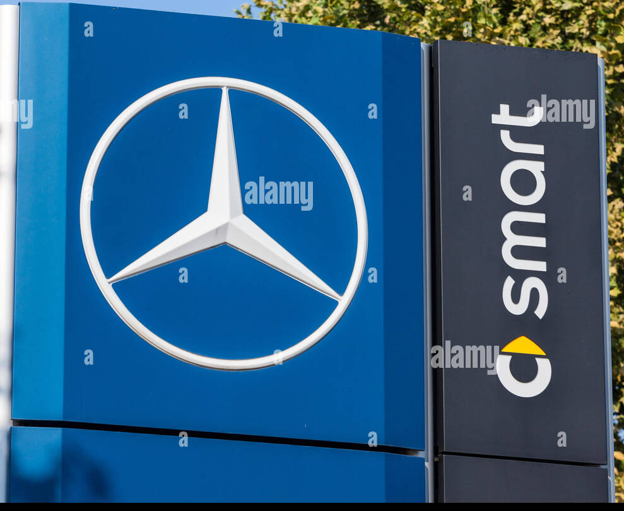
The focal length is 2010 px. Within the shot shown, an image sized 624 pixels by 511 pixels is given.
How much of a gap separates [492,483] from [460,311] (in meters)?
1.14

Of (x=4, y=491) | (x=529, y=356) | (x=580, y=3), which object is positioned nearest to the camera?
(x=4, y=491)

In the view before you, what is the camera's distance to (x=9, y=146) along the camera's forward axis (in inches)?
475

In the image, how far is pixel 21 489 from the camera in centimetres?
1133

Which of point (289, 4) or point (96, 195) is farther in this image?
point (289, 4)

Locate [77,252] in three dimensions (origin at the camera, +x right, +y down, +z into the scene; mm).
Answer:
(-1377, -17, 11793)

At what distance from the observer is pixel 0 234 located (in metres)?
11.9

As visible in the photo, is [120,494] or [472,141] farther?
[472,141]

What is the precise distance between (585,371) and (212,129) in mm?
3147

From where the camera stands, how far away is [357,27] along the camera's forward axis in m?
34.0

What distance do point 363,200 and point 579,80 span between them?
2.31m

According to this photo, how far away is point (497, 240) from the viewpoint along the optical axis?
1355cm

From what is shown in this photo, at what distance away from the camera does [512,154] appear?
13.8 meters

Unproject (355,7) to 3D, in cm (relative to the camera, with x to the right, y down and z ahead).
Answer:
(73, -413, 3355)

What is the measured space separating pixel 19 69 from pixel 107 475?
2.56m

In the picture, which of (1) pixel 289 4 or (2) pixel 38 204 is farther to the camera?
(1) pixel 289 4

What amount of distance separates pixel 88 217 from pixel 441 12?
64.4 ft

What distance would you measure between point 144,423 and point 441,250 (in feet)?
8.72

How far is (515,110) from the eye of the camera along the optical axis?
13.9 metres

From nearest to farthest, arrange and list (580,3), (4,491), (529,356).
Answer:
(4,491), (529,356), (580,3)

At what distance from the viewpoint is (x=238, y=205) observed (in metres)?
12.4

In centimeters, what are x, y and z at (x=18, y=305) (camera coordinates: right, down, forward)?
(-171, 29, 1172)

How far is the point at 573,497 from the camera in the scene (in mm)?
13260
